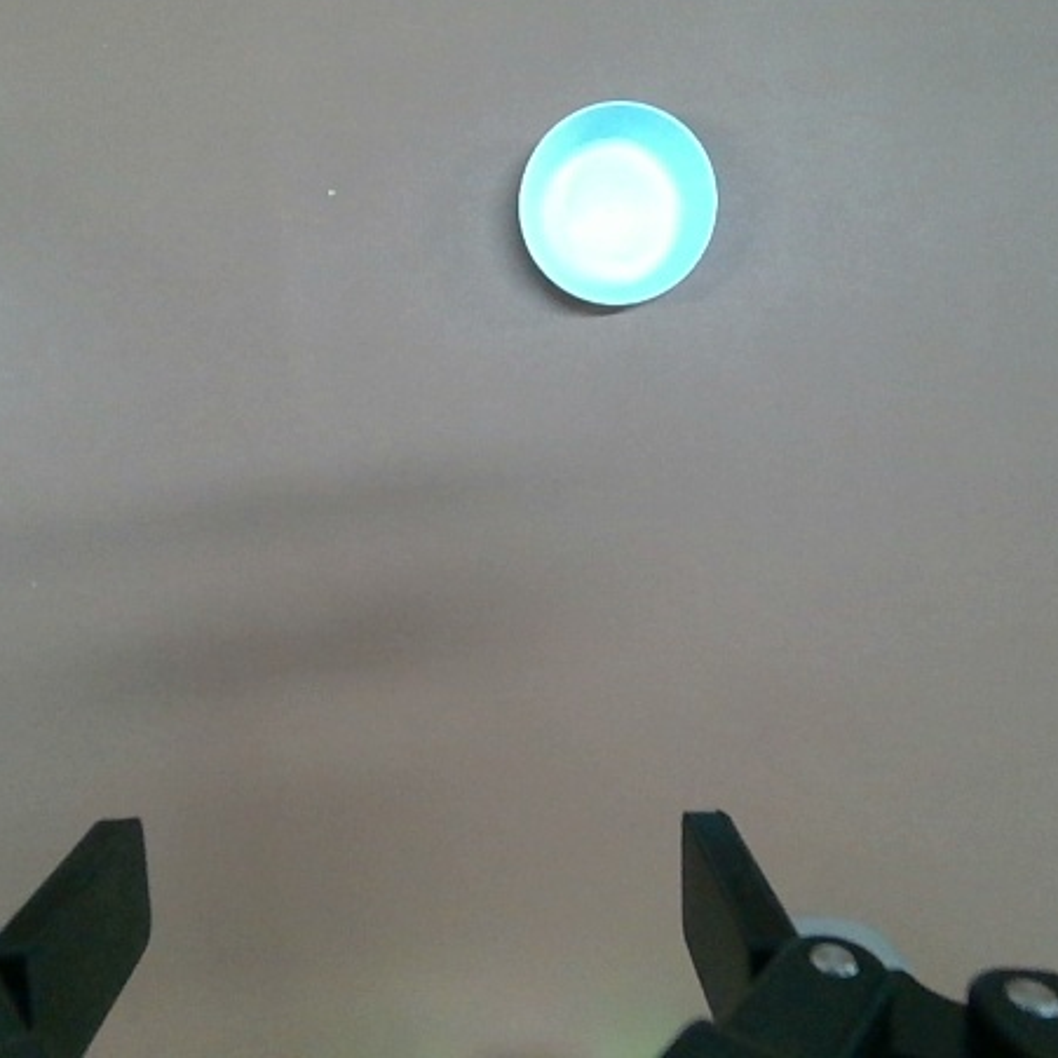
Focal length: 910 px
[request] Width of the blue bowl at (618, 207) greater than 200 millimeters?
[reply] No
